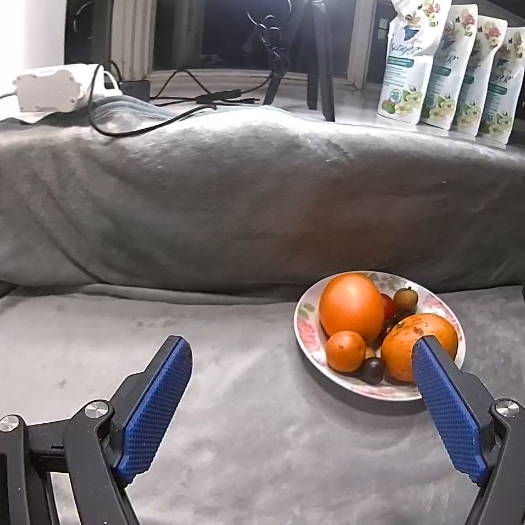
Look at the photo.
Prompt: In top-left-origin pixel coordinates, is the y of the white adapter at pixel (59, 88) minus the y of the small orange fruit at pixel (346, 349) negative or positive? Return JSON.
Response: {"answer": "negative"}

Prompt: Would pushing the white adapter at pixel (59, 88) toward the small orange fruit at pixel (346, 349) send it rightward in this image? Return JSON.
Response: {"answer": "yes"}

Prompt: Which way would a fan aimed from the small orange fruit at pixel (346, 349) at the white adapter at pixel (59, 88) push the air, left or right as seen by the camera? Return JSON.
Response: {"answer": "left"}

